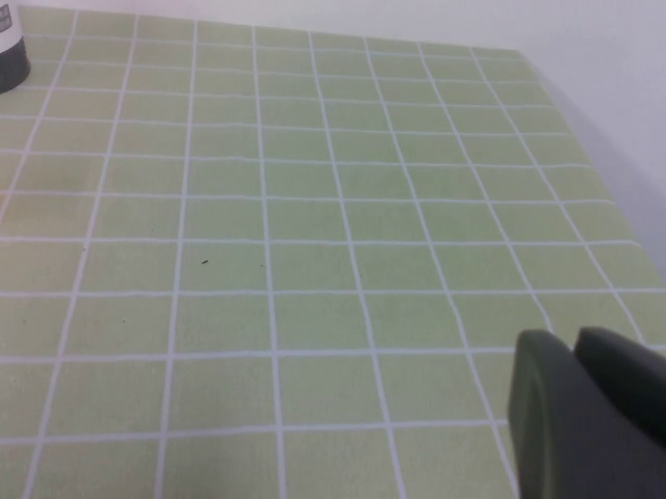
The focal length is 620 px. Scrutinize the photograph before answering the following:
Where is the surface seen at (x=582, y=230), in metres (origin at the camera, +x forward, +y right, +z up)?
(0.425, 0.174, 0.018)

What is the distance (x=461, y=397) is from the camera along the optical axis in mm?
306

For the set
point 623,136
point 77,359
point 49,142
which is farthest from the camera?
point 623,136

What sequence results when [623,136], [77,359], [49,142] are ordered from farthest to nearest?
[623,136] → [49,142] → [77,359]

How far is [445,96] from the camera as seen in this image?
53.5 cm

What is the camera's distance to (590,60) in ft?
1.998

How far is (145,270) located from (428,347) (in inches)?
6.10

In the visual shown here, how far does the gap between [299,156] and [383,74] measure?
0.517 ft

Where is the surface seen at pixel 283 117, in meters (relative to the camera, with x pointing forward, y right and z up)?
(0.469, -0.030, 0.104)

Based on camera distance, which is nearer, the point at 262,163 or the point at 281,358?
the point at 281,358

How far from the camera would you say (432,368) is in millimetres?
316

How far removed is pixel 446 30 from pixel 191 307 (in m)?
0.405

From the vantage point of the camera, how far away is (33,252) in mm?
332

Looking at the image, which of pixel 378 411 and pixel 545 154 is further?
pixel 545 154

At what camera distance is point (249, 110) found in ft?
1.539

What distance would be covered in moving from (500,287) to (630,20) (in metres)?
0.367

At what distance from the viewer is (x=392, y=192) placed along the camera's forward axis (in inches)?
16.59

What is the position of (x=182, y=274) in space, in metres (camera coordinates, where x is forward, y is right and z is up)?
(0.336, -0.076, -0.010)

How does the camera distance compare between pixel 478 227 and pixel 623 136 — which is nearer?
pixel 478 227

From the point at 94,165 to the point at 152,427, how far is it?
0.631ft

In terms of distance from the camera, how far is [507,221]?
418 millimetres

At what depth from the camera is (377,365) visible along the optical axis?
31.2 cm

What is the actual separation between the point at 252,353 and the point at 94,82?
0.894ft
